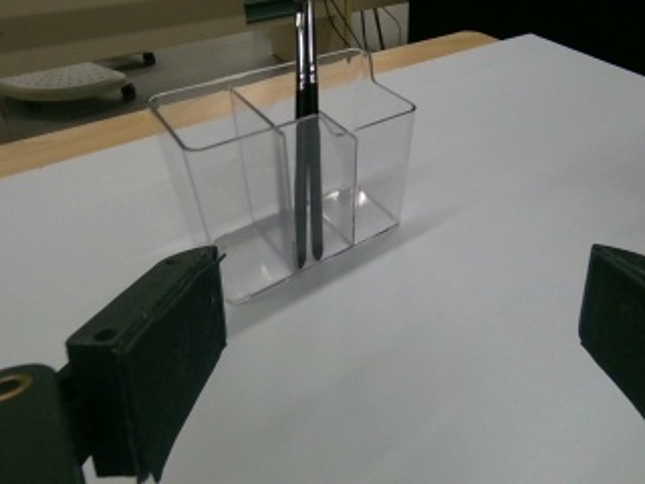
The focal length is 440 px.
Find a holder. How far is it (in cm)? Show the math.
Position in the image: (226, 115)
Endpoints: (269, 70), (332, 257)
Apparent span = √((332 - 269)² + (257 - 70)²) = 197 px
Physical span ≈ 11.3 cm
Distance from the camera = focal length × physical span / apparent span = 440 × 11.3 / 197 = 25.2 cm
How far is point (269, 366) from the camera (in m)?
0.219
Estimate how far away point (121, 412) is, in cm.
6.3
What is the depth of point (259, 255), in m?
0.233
